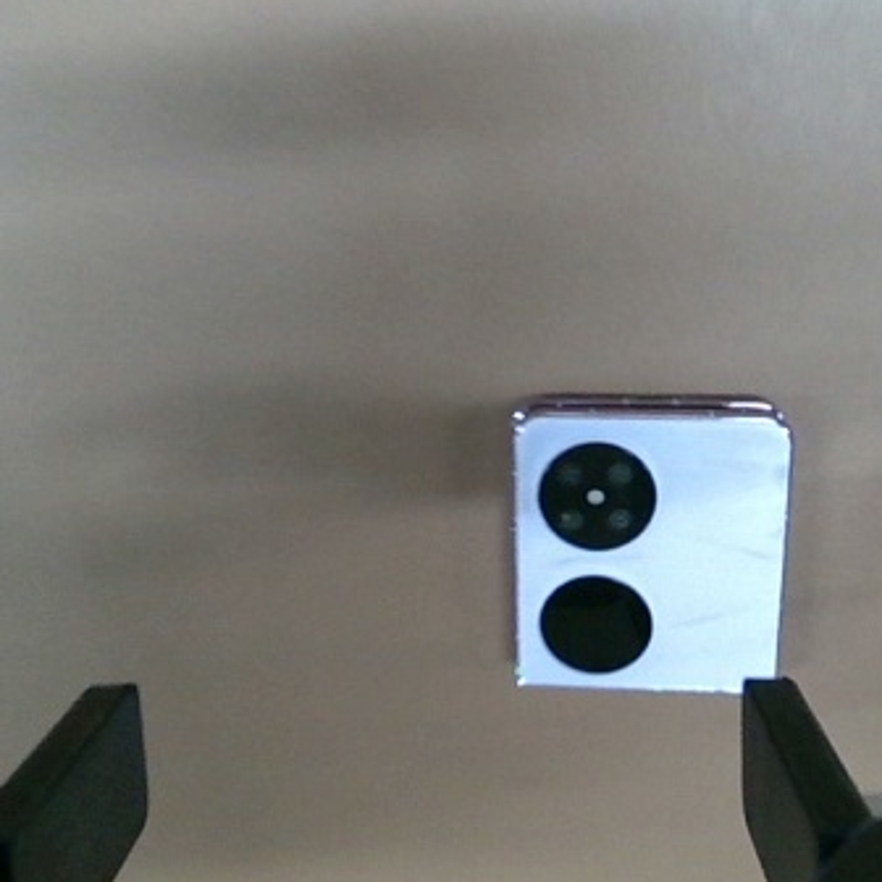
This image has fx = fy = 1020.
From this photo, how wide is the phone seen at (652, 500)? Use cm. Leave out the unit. 7.5
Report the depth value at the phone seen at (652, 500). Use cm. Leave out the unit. 27.9
